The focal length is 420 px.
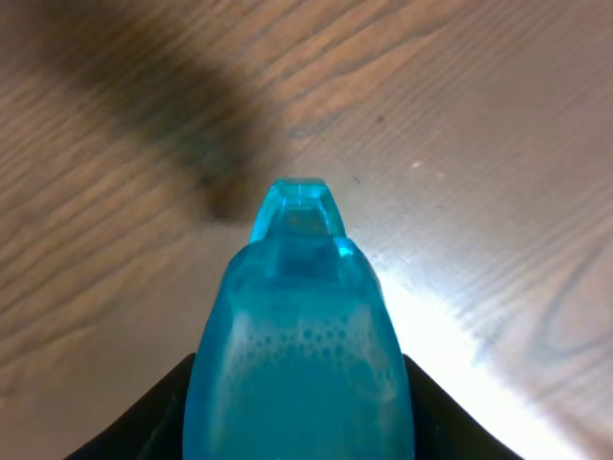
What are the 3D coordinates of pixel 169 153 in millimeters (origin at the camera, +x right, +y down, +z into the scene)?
(-80, -44, 238)

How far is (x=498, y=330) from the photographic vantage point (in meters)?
0.296

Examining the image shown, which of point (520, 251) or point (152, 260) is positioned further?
point (520, 251)

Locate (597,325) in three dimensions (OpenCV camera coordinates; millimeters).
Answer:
(212, 70, 308)

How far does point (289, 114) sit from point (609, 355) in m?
0.297

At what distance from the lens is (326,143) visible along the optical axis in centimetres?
25.0

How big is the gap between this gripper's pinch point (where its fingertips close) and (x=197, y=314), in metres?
0.179

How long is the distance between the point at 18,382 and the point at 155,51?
220 millimetres

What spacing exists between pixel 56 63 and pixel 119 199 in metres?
0.080

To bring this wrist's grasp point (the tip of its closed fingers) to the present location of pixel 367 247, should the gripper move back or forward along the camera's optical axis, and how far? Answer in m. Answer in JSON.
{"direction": "forward", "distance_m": 0.173}

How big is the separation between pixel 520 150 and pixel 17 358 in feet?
1.128

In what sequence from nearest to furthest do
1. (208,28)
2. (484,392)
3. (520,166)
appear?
1. (208,28)
2. (520,166)
3. (484,392)

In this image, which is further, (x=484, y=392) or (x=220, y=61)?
(x=484, y=392)

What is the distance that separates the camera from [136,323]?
10.09 inches

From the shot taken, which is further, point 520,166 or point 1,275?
point 520,166

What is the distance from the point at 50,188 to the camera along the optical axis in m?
0.232

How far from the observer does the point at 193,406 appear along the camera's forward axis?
0.068 m

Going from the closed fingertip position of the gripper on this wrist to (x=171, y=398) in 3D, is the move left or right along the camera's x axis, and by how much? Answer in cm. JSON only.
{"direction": "left", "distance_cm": 1.9}

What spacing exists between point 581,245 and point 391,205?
5.59 inches

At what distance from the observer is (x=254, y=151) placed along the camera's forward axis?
24.5cm

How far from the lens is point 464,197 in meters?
0.270

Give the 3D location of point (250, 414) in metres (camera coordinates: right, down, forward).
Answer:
(-0.008, 0.028, 0.062)

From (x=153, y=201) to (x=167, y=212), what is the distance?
0.010 m

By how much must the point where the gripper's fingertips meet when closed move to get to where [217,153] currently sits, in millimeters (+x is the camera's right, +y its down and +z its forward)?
(-48, -78, 147)

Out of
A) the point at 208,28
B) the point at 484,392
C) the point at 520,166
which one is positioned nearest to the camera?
the point at 208,28

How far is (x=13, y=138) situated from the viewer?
223 mm

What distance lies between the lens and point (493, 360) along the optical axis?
0.989 feet
